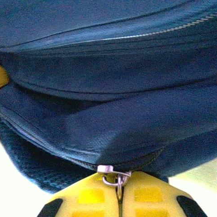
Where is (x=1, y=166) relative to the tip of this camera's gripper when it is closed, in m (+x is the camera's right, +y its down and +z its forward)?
(-0.137, 0.035, 0.127)

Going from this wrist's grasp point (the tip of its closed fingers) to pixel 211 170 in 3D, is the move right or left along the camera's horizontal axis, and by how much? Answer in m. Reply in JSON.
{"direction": "right", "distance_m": 0.064}

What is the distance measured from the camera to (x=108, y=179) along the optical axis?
78 millimetres

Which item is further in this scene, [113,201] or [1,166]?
[1,166]

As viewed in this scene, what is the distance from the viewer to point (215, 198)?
0.113 meters

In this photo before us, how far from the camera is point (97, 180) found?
3.05 inches

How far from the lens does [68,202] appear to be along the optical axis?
6.2 cm

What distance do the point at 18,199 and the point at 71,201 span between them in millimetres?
178

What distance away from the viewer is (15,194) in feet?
0.667

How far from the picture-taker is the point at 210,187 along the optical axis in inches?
4.53

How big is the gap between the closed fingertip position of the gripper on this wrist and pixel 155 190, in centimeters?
2.8

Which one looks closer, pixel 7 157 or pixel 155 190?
pixel 155 190

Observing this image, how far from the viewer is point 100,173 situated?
0.082 meters

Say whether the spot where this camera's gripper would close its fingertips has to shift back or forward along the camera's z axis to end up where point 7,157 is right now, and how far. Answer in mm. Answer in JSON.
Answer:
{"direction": "forward", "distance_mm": 123}

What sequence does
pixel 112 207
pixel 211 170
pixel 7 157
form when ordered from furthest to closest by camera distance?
pixel 7 157, pixel 211 170, pixel 112 207

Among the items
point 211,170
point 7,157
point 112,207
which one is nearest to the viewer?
point 112,207

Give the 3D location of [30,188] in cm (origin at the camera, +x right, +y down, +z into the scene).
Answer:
(-8.4, 8.7, 19.3)

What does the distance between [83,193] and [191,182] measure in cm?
8.8

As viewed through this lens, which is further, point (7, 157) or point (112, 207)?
point (7, 157)

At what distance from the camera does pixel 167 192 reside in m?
0.065

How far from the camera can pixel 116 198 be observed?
0.208ft

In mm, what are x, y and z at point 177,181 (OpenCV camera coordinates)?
(50, 53, 125)

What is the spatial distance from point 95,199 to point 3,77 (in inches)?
6.02

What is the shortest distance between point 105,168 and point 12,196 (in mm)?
178

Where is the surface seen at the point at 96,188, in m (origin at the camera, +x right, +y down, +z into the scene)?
(-0.005, 0.032, 0.071)

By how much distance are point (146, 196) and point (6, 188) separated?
0.210 meters
